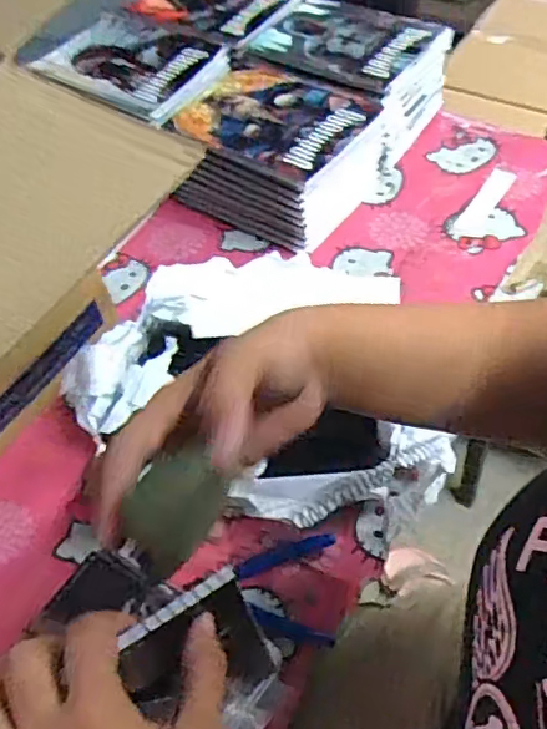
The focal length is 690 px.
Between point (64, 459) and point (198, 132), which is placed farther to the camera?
point (198, 132)

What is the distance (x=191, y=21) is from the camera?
882mm

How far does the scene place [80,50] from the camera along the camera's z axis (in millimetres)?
845

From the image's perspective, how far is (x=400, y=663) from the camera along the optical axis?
544 millimetres

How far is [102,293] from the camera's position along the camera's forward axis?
26.63 inches

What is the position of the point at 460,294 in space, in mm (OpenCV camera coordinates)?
(197, -74, 721)

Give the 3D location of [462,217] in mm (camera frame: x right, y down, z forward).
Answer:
(216, -168, 780)

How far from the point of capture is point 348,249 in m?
0.767

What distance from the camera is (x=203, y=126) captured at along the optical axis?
2.445 ft

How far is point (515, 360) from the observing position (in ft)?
1.227

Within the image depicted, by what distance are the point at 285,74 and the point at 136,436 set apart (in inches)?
23.89

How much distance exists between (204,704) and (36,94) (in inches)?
15.85

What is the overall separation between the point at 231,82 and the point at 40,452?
0.456m

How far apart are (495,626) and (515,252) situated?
55.8cm

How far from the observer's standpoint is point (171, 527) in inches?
11.91

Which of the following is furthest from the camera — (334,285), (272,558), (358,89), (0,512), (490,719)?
(358,89)

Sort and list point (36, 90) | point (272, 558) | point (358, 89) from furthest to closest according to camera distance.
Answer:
point (358, 89)
point (272, 558)
point (36, 90)

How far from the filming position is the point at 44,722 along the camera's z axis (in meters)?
0.275

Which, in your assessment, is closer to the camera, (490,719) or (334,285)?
(490,719)

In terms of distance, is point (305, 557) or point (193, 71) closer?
point (305, 557)

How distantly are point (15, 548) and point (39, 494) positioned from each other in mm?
51

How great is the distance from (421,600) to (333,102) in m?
0.518

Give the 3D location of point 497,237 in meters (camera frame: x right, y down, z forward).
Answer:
(0.250, -0.141, 0.758)
